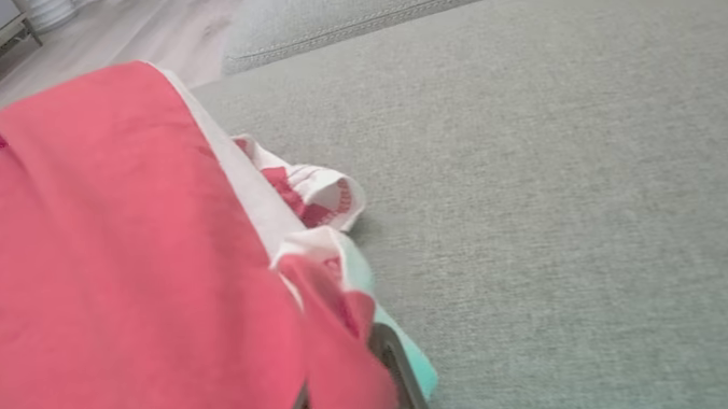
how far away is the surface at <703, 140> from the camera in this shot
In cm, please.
About 19.2 cm.

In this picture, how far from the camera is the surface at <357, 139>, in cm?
About 25.6 cm.

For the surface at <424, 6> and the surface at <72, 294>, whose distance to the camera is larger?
The surface at <424, 6>.

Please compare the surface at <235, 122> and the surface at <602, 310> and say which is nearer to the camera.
The surface at <602, 310>.

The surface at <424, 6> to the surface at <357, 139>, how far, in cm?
About 33.1 cm.

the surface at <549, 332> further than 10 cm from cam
Yes.

